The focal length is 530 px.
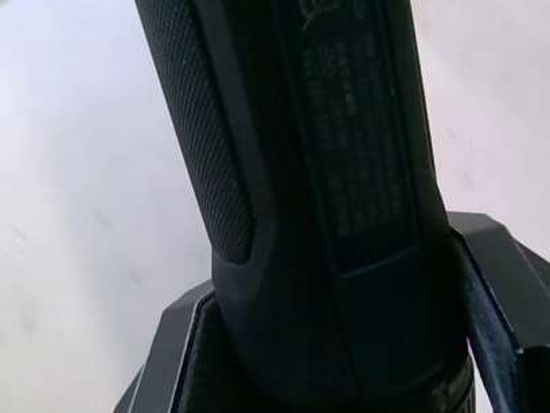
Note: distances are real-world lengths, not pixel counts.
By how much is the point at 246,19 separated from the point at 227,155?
1.5 cm

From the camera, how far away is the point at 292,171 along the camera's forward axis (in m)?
0.061

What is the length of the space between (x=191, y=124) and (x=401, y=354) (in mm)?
41

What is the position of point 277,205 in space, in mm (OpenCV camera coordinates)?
(0, 0, 62)

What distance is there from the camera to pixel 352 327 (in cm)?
6.8

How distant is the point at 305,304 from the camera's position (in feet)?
0.217

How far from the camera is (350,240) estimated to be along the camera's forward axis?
64mm

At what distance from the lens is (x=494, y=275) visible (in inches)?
2.56

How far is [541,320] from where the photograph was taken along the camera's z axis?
5.9cm

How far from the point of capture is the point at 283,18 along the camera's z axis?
0.057 meters

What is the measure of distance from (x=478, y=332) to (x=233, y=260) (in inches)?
1.36

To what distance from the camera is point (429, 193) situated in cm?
6.8

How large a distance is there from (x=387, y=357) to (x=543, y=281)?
0.022 metres

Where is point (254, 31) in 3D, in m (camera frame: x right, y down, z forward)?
(-0.002, -0.019, 0.058)

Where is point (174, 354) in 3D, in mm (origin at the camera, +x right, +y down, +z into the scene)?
(-13, 19, 69)

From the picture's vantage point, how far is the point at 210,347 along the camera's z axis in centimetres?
7.1
